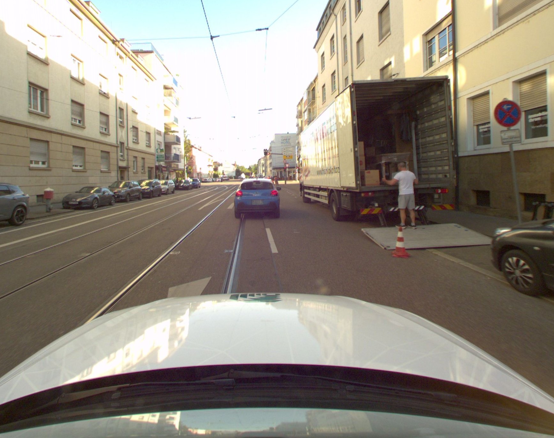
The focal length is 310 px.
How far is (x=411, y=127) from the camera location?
9616mm

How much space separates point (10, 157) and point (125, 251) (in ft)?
45.5

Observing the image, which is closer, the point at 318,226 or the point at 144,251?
the point at 144,251

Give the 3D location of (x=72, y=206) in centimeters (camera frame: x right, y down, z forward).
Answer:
(-1120, -67, 1608)

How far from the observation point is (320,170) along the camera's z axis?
1259 cm

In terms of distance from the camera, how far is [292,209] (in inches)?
586

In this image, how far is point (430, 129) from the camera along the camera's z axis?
9.24 m

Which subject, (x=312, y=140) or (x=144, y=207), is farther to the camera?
(x=144, y=207)

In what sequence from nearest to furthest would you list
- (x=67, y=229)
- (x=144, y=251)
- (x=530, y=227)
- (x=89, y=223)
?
(x=530, y=227) → (x=144, y=251) → (x=67, y=229) → (x=89, y=223)

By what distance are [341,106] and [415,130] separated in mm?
2906

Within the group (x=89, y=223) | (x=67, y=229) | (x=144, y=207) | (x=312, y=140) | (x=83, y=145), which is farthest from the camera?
(x=83, y=145)

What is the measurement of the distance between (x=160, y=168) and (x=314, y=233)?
31.2 metres

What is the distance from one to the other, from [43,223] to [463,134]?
1589 centimetres

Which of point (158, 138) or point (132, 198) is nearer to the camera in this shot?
point (132, 198)

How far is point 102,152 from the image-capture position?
24.9 m

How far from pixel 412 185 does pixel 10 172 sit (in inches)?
734

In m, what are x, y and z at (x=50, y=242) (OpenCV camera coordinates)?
(-5.85, 0.60, 7.66)

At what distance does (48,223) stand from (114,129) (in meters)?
18.3

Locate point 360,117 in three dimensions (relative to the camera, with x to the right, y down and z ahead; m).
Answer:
(3.54, -4.30, 13.14)

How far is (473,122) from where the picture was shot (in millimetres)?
10740

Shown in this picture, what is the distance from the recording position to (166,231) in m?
8.94

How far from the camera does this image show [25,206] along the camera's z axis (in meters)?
11.2

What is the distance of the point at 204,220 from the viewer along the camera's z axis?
11571 mm
